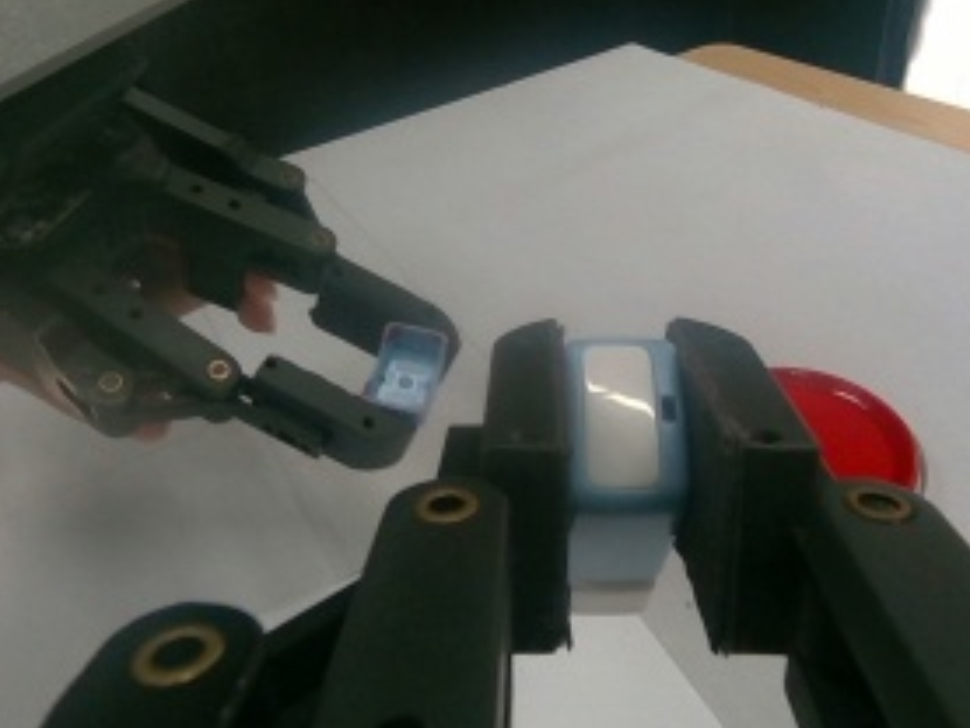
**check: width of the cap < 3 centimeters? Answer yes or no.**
Yes.

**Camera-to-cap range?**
19.3 centimeters.

